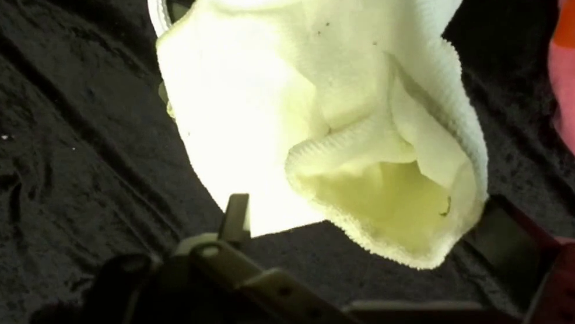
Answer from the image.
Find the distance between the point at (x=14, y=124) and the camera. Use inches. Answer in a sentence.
Relative to the camera, the point at (x=14, y=124) sits at a depth of 16.0 inches.
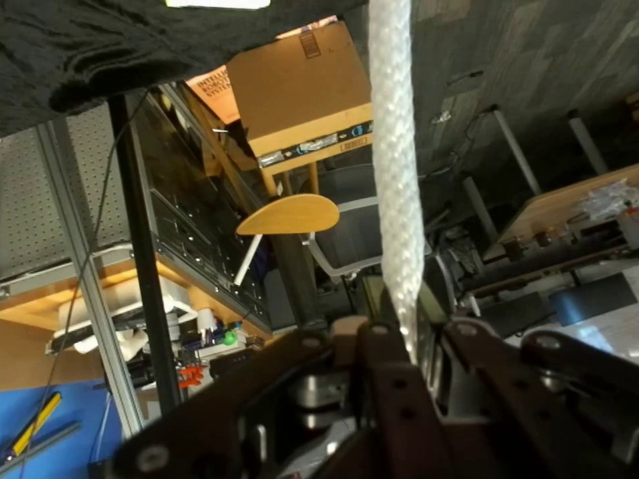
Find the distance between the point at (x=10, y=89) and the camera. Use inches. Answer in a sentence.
Relative to the camera, the point at (x=10, y=89) sits at a depth of 29.0 inches.
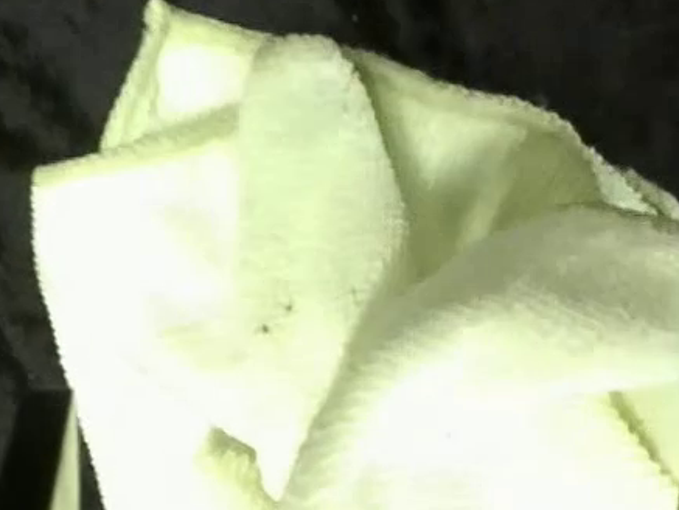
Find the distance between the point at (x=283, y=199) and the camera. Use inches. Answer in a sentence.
Relative to the camera, the point at (x=283, y=199) sits at a depth of 9.2 inches.
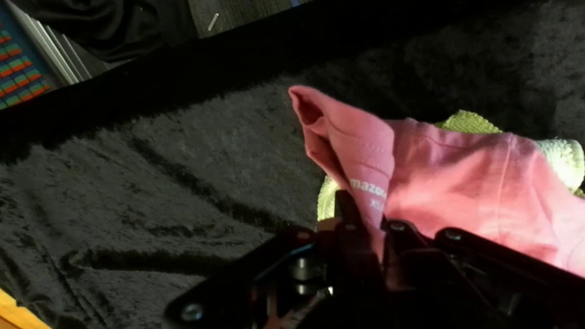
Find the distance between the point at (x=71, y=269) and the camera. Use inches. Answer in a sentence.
Relative to the camera, the point at (x=71, y=269) sits at a depth of 14.9 inches.
